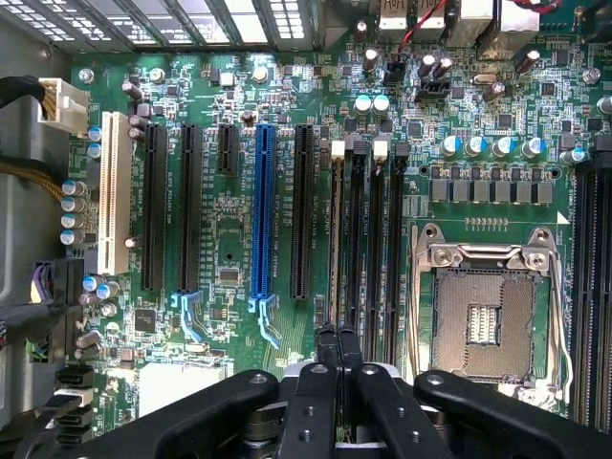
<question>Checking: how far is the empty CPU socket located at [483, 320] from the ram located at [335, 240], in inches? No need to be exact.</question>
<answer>~3 in.</answer>
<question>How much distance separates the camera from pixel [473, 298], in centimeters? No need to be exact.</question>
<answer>~19 cm.</answer>
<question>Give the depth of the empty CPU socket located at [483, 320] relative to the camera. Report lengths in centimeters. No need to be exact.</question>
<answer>~19 cm.</answer>
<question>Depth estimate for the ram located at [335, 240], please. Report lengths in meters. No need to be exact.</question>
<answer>~0.20 m.</answer>
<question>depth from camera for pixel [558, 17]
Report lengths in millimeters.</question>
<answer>~185 mm.</answer>
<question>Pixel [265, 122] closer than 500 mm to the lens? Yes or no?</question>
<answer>Yes.</answer>
